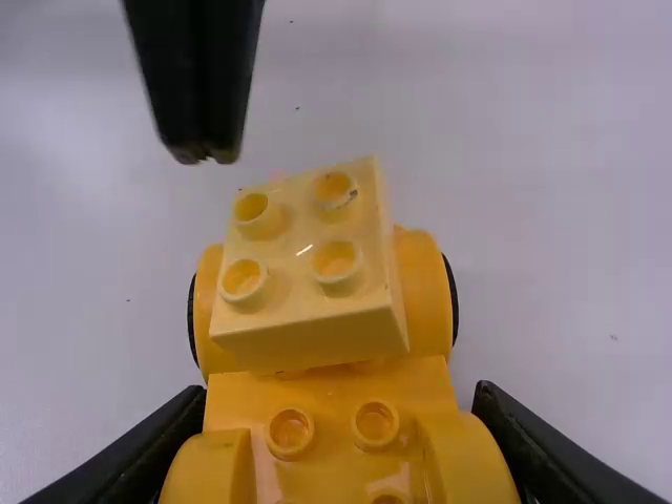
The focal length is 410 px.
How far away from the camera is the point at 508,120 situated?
18.2 centimetres

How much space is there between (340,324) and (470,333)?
6.0 cm

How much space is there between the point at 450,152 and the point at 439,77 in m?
0.06

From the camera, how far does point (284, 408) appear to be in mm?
79

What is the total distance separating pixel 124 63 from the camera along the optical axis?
0.756 ft

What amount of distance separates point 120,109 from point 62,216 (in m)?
0.07

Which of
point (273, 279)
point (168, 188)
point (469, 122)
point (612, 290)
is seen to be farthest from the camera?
point (469, 122)

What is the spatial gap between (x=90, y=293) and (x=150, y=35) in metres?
0.11

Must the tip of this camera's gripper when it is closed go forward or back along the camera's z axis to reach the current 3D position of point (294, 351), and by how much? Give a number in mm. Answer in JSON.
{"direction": "back", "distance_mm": 19}

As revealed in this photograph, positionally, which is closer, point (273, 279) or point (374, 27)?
point (273, 279)

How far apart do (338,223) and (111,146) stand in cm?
14.9

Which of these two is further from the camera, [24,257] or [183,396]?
[24,257]

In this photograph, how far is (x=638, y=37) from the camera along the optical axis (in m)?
0.23

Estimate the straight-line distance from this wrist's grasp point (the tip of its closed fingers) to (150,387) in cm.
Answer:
5.2

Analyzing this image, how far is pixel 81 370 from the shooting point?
0.11m

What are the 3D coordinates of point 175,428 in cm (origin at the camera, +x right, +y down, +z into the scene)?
(-3.0, 3.2, 7.6)

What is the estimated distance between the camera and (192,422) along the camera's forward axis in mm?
84

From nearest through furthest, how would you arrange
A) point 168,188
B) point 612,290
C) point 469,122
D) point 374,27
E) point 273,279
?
point 273,279, point 612,290, point 168,188, point 469,122, point 374,27

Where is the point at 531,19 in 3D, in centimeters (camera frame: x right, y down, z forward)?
(11.9, -14.5, 25.0)

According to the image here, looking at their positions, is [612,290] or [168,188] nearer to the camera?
[612,290]

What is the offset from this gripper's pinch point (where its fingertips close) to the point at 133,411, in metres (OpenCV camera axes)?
(-0.053, 0.005, 0.010)

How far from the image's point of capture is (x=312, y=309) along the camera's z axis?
0.07 m

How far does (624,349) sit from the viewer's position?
0.11 metres

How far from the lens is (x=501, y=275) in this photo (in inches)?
5.04

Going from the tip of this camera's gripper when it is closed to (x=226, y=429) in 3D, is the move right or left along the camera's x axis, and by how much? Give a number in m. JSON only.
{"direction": "left", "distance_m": 0.022}

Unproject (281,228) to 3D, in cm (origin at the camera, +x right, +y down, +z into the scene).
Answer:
(-1.1, -0.5, 8.0)

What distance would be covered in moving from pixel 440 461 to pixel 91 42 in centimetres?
29.9
